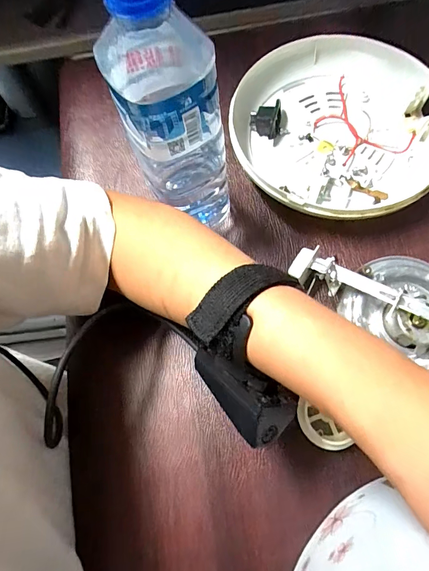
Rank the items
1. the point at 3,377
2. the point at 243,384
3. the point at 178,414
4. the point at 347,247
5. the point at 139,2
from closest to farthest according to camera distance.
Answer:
the point at 139,2 → the point at 243,384 → the point at 3,377 → the point at 178,414 → the point at 347,247

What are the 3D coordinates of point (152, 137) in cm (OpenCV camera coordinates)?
(-3.7, -9.1, 22.5)

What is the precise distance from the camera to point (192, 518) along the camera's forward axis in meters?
0.28

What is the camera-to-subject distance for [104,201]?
250 mm

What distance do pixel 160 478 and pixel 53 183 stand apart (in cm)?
22.8

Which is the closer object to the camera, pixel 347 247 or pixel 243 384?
pixel 243 384

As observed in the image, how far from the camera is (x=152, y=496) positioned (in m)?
0.29

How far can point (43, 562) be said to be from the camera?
22.8cm

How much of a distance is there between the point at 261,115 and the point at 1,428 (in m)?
0.34

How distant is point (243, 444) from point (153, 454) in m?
0.07

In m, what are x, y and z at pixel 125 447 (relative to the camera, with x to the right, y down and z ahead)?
(-0.070, 0.128, 0.302)

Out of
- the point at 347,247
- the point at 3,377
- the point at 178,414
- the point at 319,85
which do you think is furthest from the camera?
the point at 319,85

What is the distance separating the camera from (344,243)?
33.7cm

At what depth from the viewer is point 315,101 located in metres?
0.38

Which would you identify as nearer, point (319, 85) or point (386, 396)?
point (386, 396)

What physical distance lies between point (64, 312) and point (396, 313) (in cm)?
24.0

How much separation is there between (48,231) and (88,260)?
0.100 ft

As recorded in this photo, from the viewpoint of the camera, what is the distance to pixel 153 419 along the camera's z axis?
30.5 cm

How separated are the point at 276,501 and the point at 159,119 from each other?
0.888ft

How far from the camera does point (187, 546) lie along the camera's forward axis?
0.887 feet

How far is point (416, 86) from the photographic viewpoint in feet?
1.17

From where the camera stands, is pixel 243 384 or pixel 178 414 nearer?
pixel 243 384

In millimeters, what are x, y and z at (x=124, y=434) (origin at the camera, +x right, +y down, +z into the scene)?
(-72, 120, 306)
